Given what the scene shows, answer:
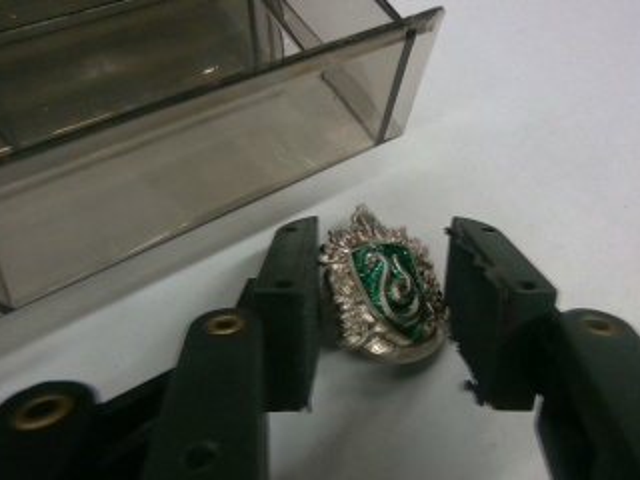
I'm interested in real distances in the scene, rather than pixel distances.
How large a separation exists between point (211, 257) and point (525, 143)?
0.351ft

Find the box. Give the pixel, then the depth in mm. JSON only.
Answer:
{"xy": [169, 189], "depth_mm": 68}

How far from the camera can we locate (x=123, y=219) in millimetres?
68

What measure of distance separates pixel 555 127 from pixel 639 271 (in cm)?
5.6

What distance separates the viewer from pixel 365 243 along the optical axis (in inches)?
3.72

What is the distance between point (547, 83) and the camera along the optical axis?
0.157m

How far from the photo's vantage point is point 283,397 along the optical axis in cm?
7.3

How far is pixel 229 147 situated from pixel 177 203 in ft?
0.044

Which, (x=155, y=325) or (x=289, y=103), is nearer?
(x=289, y=103)

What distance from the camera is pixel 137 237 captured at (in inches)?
2.93

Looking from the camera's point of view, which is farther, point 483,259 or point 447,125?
point 447,125

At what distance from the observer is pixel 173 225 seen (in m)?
0.077

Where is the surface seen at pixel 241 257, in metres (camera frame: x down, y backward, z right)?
(0.005, -0.118, -0.021)

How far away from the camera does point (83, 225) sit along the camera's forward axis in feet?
0.212

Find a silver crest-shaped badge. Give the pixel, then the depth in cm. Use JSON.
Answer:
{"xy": [391, 287], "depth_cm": 9.8}

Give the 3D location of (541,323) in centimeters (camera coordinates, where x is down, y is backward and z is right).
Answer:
(1.3, -6.8, 3.6)

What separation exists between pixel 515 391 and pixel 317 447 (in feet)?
0.148

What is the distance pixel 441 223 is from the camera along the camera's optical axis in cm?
12.5

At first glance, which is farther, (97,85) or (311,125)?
(97,85)
